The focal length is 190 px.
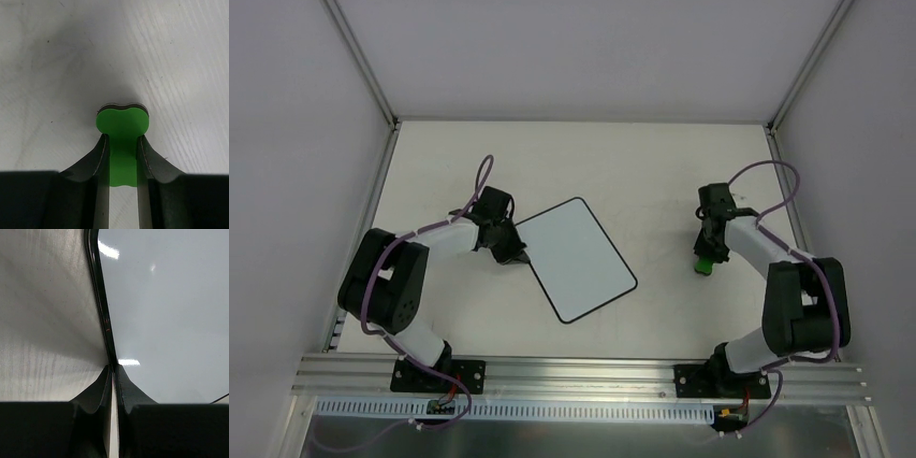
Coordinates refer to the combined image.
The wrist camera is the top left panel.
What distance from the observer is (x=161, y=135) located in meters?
0.171

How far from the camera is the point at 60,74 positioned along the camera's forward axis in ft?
0.473

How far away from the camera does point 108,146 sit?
0.132 metres

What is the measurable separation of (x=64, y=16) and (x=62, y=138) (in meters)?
0.097

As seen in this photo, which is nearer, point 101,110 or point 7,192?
point 7,192

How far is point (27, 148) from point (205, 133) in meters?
0.165

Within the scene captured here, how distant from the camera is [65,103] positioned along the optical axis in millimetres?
154

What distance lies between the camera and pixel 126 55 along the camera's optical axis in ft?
0.460

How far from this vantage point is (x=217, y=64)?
5.71 inches

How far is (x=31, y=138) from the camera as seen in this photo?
167 mm

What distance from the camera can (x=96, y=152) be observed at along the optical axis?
11.2 centimetres

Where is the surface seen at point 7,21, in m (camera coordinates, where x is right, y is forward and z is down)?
(-0.071, 0.129, -0.062)

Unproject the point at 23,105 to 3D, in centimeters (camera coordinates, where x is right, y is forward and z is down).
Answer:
(-7.3, 15.4, -0.7)

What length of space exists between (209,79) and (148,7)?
75mm

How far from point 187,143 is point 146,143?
0.223 ft

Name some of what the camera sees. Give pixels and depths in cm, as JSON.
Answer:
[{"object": "green bone-shaped eraser", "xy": [123, 122], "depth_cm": 14.4}]

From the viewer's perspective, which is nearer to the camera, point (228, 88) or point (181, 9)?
point (181, 9)
